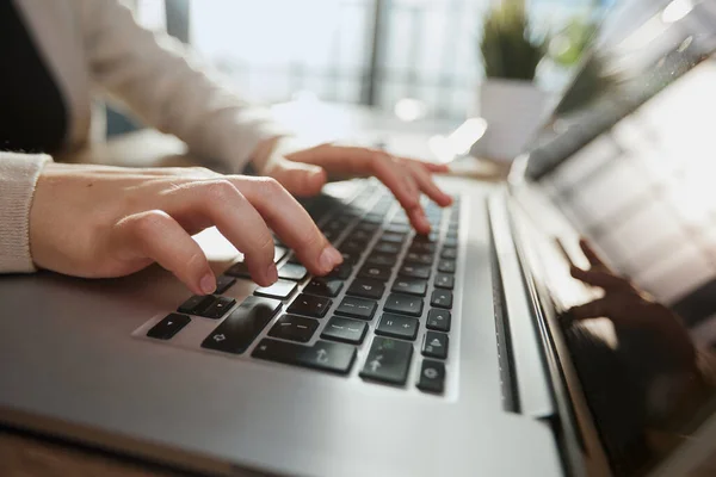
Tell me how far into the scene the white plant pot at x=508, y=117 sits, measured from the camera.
Its depth is about 70.5 centimetres.
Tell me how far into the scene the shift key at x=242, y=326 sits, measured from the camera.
Its depth is about 21.6 centimetres.
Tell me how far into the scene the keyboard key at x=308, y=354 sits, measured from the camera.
Its depth is about 20.0 centimetres.
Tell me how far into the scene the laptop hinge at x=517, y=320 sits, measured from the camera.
Its depth is about 24.6 centimetres.
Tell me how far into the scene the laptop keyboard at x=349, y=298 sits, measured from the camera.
Its depth is about 24.5 centimetres.
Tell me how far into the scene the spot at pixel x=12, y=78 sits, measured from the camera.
Its depth is about 52.3 centimetres.
